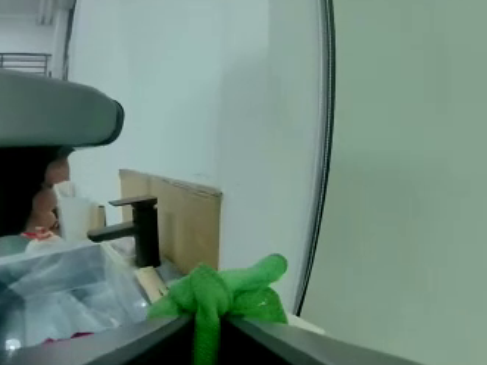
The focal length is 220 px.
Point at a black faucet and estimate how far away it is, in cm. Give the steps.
Location: (144, 230)
Endpoints: (87, 234), (156, 231)
Span in the image = sqrt((156 - 87)**2 + (234 - 231)**2) = 69 px
Real span ~ 15.1 cm
Depth = focal length * real span / span in the image = 220 * 15.1 / 69 = 48.1 cm
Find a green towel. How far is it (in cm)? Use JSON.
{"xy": [200, 295], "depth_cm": 10.1}
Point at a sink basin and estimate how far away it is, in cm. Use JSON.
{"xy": [24, 300], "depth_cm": 48.4}
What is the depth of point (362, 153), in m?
0.402
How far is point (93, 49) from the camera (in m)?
1.174
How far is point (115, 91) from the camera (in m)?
0.884
